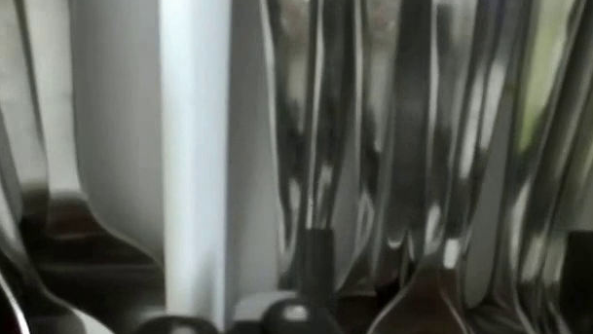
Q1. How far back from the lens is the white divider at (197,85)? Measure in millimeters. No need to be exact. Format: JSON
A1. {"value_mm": 149}

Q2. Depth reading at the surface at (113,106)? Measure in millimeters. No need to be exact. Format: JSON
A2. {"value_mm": 184}

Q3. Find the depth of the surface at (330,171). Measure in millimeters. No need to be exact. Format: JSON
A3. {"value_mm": 184}

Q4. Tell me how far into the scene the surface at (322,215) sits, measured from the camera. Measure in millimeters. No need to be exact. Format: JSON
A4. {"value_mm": 187}

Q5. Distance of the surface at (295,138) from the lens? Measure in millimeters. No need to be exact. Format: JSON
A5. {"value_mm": 180}

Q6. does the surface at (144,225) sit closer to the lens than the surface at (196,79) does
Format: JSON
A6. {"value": false}

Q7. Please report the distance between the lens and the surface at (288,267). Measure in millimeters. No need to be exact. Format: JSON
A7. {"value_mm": 190}

